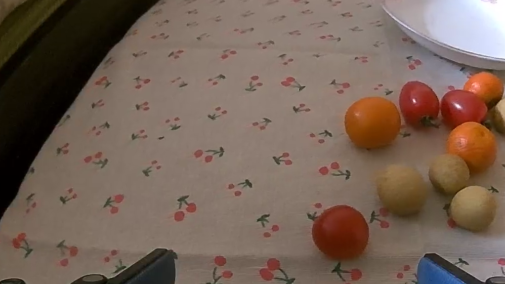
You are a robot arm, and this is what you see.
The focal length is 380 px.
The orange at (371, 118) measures 0.037 m across.
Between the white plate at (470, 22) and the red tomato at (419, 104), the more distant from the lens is the white plate.
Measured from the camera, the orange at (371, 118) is 0.235 m away.
